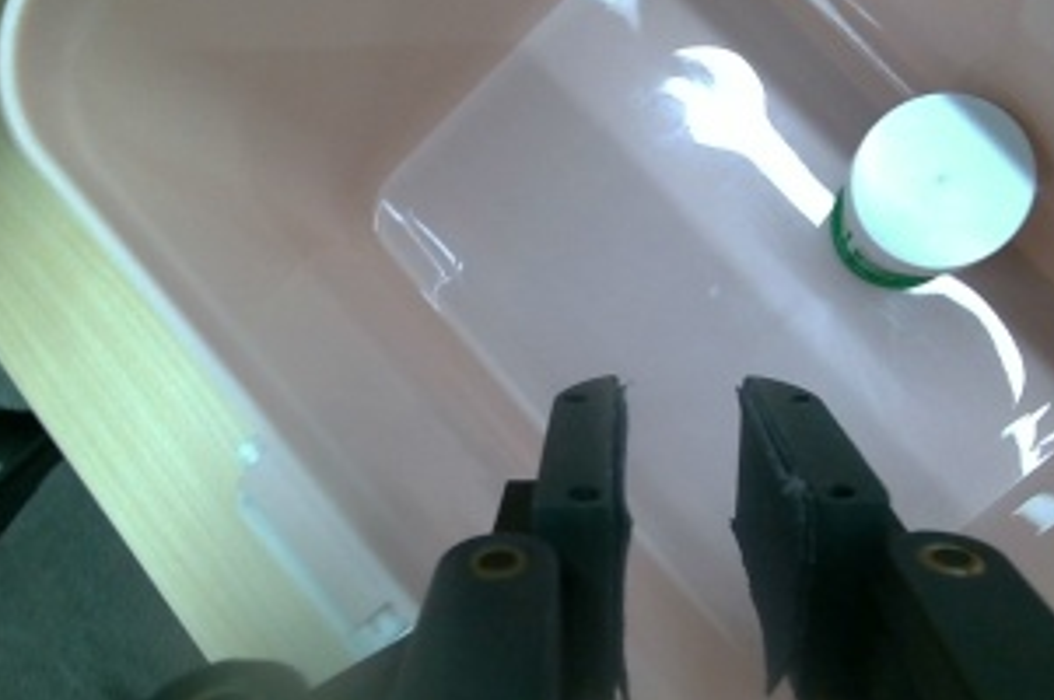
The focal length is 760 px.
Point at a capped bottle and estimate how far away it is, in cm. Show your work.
Position in the image: (936, 190)
Edges: (900, 106), (959, 267)
Size in the image = √((959 − 900)² + (267 − 106)²) = 171 px
Real size ≈ 3.9 cm
Depth = focal length × real size / size in the image = 760 × 3.9 / 171 = 17.3 cm
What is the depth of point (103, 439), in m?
0.276
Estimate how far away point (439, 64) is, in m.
0.228
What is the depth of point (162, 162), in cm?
16.1
